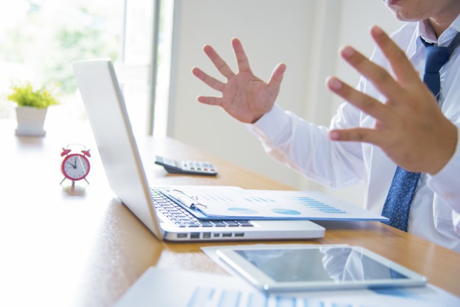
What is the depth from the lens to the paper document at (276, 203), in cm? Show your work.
Opposite edges: (165, 190), (386, 220)
Actual span parallel to the image plane ≈ 38.5 cm
Apparent span = √((386 − 165)² + (220 − 190)²) = 223 px
Focal length ≈ 470 px
Depth = focal length × actual span / apparent span = 470 × 38.5 / 223 = 81.1 cm
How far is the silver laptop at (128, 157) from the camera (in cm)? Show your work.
Opposite edges: (75, 61), (305, 238)
Actual span parallel to the image plane ≈ 40.9 cm
Apparent span = √((305 − 75)² + (238 − 61)²) = 290 px
Depth = focal length × actual span / apparent span = 470 × 40.9 / 290 = 66.3 cm
